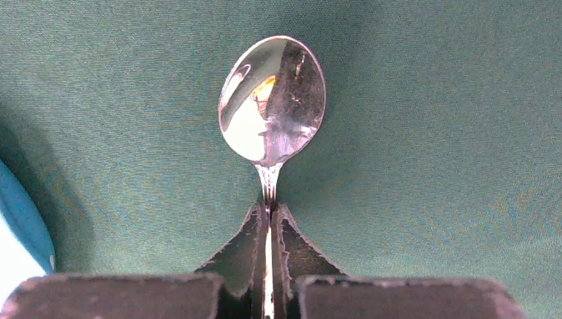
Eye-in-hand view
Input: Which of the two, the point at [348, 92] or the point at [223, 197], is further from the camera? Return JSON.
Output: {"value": "point at [223, 197]"}
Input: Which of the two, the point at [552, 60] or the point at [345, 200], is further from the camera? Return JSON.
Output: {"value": "point at [345, 200]"}
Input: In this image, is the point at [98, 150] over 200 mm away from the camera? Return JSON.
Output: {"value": false}
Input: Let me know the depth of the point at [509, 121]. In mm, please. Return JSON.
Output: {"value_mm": 131}
